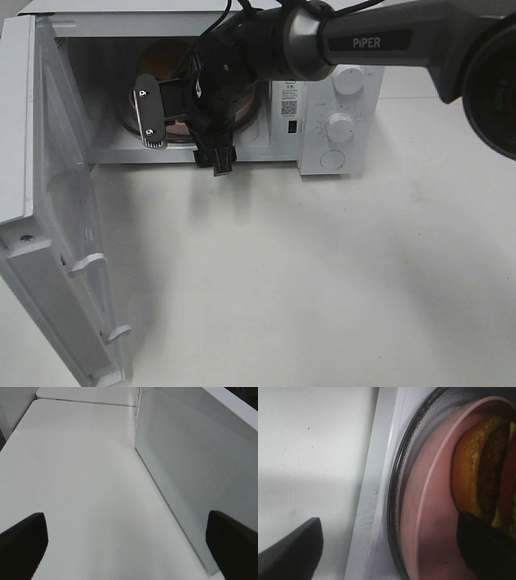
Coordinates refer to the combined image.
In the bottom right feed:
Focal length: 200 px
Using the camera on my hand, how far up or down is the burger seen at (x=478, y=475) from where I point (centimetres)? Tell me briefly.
Target offset 0.8 cm up.

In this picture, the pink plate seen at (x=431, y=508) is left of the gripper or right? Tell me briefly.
From what I can see, right.

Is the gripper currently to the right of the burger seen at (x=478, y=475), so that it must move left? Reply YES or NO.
NO

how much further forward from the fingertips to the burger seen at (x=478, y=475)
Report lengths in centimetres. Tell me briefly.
Around 6.6 cm to go.

